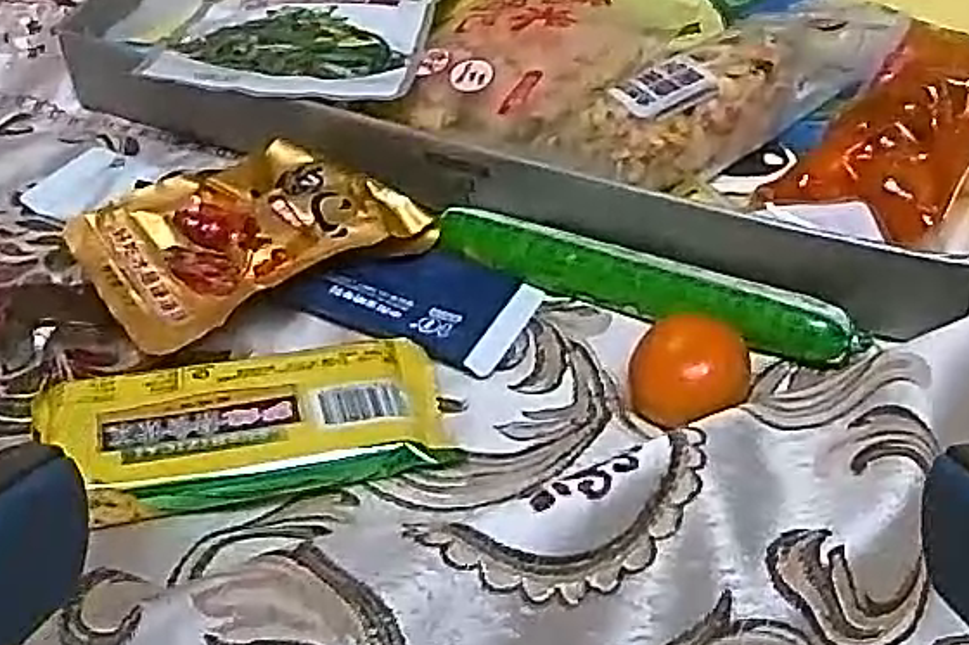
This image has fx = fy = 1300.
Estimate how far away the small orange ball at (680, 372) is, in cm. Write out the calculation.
True size ≈ 3.3 cm
Edge pixels: (627, 372), (751, 372)
Size in the image = 751 - 627 = 124 px
Depth = focal length × true size / size in the image = 1300 × 3.3 / 124 = 34.6 cm
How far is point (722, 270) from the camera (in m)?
0.372
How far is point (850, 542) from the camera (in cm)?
25.3
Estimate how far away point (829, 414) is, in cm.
29.0
